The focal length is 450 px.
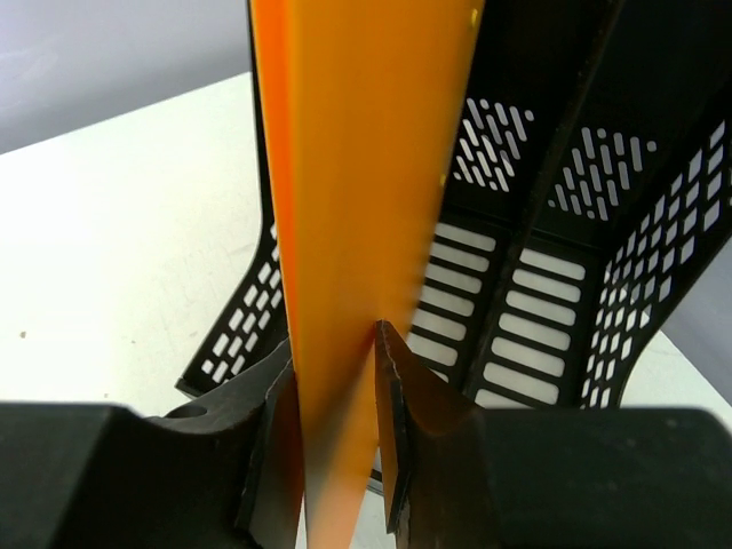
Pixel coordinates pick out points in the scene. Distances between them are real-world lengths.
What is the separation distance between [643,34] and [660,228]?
0.378ft

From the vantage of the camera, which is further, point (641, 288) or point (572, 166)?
point (572, 166)

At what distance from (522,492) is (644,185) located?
35.6 cm

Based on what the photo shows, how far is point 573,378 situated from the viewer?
344 mm

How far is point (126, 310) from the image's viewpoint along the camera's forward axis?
15.70 inches

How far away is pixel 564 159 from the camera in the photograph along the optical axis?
1.079 feet

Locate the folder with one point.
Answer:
(366, 172)

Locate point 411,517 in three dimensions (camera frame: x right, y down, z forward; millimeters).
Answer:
(7, 35, 66)

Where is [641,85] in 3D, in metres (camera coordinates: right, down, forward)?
(0.162, -0.116, 0.262)

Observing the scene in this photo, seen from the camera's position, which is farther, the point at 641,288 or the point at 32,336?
the point at 32,336

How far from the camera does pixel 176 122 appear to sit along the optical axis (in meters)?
0.520

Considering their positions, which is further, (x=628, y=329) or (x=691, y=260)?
(x=628, y=329)

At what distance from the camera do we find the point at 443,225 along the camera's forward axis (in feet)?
1.394

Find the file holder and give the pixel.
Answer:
(549, 253)

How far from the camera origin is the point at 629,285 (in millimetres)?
303

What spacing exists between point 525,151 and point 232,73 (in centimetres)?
41.8

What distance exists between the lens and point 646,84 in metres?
0.260

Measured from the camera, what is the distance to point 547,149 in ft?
1.051

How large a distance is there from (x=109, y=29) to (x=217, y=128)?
148 millimetres
